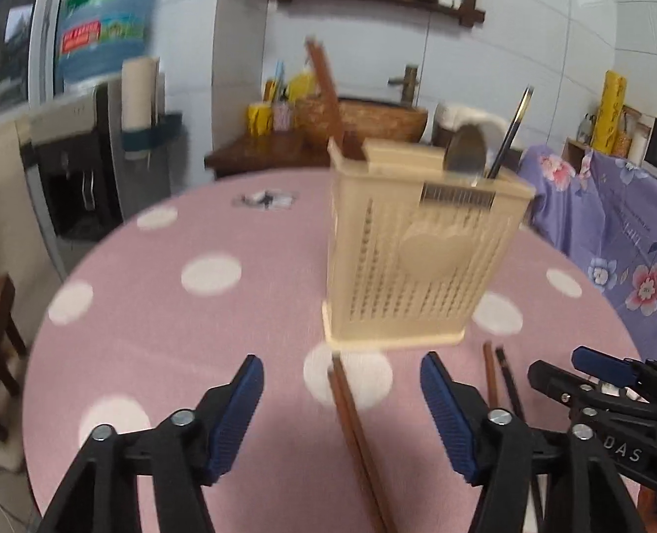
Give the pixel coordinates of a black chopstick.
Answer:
(514,132)

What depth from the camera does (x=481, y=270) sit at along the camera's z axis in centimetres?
21.0

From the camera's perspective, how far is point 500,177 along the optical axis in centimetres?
21.1

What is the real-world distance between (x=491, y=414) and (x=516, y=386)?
8.07 inches

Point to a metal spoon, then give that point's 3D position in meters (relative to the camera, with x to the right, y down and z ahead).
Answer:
(465, 154), at (0.108, -0.091, 0.213)

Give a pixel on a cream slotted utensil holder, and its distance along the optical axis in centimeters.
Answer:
(416, 255), 19.3 centimeters

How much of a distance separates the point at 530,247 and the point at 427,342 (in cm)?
33.4

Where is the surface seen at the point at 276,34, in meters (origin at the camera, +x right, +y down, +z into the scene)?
(-0.204, -0.865, 0.869)

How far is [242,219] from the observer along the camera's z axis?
16.82 inches

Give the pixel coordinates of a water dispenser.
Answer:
(95, 147)

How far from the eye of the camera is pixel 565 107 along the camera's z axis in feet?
2.74

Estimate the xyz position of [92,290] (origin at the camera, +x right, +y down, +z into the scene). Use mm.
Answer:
(-279, 25, 276)

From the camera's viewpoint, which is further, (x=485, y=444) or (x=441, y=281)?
(x=441, y=281)

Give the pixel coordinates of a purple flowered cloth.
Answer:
(638,245)

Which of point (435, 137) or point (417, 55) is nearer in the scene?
point (435, 137)

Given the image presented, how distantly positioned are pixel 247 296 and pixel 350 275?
0.14 metres

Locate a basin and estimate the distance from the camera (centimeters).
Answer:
[381, 120], 65.7 centimeters

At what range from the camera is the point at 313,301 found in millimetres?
297

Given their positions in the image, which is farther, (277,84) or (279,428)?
(277,84)

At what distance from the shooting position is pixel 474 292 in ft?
0.74

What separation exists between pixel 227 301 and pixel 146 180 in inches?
25.34

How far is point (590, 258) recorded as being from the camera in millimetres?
684

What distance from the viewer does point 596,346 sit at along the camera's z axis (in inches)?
9.97
